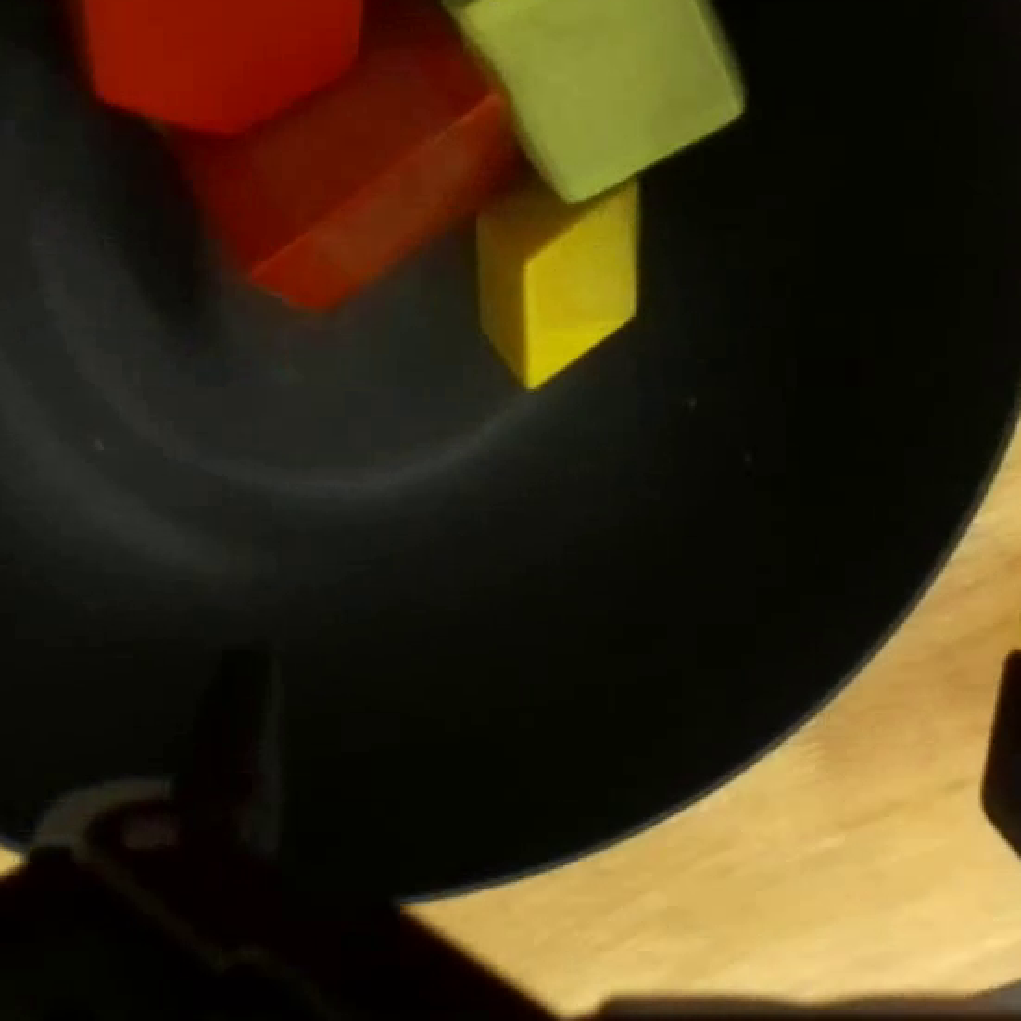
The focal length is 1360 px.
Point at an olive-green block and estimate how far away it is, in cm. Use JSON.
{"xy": [612, 62], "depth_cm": 16.9}
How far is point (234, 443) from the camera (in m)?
0.230
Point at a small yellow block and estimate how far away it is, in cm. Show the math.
Location: (564, 273)
Endpoints: (478, 286), (637, 283)
Size in pixels = sqrt((637 - 478)**2 + (286 - 283)**2) = 159 px
Real size ~ 2.4 cm
Depth = focal length * real size / size in pixels = 1360 * 2.4 / 159 = 20.5 cm
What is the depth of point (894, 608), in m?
0.182
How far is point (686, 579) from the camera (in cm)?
20.8
